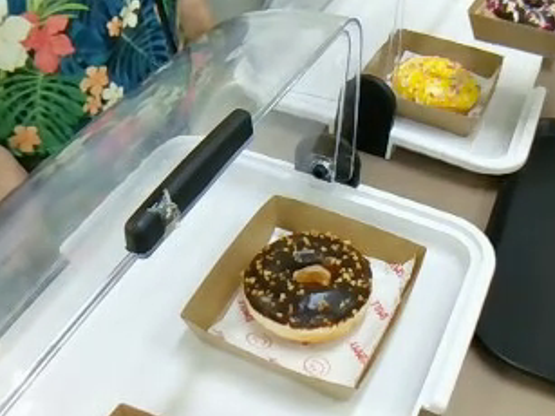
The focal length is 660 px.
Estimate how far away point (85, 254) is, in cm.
27.1
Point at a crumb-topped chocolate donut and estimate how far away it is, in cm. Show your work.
Location: (310, 281)
Edge pixels: (243, 286), (371, 286)
Size in the image = 371 - 243 = 128 px
Actual size ≈ 9.1 cm
Depth = focal length × actual size / size in the image = 660 × 9.1 / 128 = 46.9 cm
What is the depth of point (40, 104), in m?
0.554
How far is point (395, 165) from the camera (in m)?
0.608
